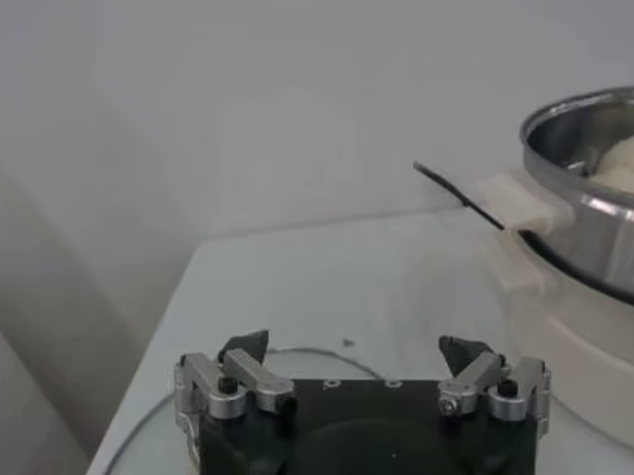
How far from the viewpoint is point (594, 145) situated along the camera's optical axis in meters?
0.42

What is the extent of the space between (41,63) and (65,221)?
239mm

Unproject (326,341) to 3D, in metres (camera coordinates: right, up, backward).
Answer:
(0.011, -0.121, -0.493)

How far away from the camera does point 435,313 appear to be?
50.5cm

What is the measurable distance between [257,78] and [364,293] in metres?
0.33

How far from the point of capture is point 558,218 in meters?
0.29

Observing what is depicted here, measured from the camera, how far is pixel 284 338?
50.4cm

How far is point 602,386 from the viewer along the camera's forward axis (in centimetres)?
32.9

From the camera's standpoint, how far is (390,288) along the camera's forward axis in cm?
55.7

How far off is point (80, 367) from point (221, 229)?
43.6 centimetres

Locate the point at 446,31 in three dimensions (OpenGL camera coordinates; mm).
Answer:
(173, 275, -561)

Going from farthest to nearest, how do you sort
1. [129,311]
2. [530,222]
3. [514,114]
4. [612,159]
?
[129,311], [514,114], [612,159], [530,222]

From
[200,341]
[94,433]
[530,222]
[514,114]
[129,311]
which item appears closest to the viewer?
[530,222]

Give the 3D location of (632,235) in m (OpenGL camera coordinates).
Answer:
(0.205, 0.001, -0.266)

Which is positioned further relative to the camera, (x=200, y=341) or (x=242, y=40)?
(x=242, y=40)

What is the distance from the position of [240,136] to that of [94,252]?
325 mm

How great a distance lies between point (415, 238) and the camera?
25.52 inches

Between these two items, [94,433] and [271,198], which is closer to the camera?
[271,198]

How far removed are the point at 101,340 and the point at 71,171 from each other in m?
0.34

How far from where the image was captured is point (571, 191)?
0.29m

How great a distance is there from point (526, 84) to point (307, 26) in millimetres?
321

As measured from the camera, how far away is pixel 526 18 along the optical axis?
0.55m

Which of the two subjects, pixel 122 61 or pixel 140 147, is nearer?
pixel 122 61
